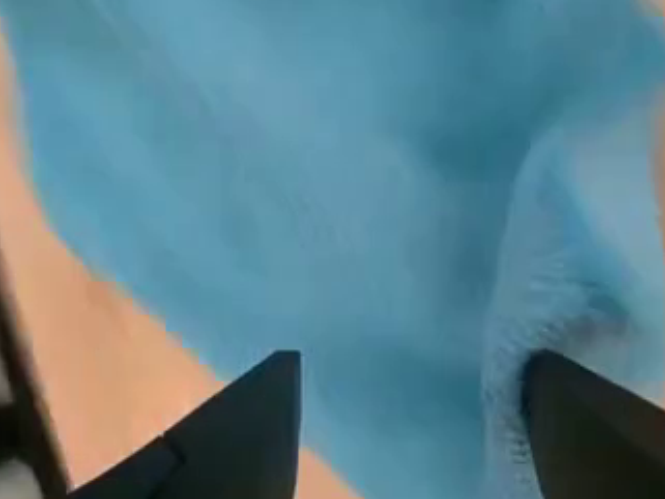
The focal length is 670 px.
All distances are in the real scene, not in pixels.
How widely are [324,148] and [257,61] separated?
0.122 ft

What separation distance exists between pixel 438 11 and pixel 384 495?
0.144 m

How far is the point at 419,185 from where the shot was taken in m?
0.196

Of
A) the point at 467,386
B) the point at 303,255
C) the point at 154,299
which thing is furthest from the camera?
the point at 154,299

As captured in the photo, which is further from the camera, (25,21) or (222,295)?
(25,21)

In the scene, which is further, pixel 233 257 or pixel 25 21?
pixel 25 21

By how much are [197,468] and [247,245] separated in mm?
161

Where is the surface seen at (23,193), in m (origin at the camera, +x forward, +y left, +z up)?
(0.280, 0.127, 0.023)

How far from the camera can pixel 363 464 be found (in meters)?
0.206

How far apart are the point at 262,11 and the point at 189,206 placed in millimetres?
70

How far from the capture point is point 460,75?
18.7 cm

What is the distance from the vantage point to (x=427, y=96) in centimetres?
19.2

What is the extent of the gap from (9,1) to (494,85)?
0.203m

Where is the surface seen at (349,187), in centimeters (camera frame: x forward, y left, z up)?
(20.6, -0.5, 1.9)

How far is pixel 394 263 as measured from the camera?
20.0cm

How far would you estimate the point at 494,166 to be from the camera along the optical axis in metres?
0.184

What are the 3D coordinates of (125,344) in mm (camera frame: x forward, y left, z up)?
(255, 78, -36)

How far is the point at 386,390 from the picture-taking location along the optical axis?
203 millimetres

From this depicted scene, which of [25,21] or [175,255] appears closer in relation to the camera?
[175,255]

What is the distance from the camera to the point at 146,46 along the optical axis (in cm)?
24.0

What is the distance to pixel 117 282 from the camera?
0.833 ft

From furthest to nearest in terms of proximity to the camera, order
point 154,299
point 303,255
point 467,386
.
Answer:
point 154,299
point 303,255
point 467,386
